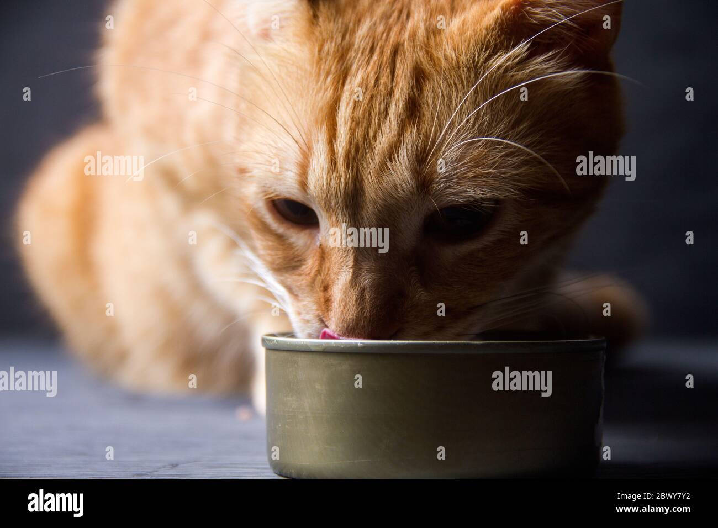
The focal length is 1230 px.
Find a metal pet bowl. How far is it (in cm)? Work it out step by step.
Pixel: (434, 406)
Endpoints: (268, 406), (601, 406)
Span in pixels = 601 - 268 = 333 px
Real span ~ 8.4 cm
Distance from the camera = focal length * real span / span in pixels = 1230 * 8.4 / 333 = 31.0 cm
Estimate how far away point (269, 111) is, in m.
0.365
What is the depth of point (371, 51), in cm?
35.2
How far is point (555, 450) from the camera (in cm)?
31.4
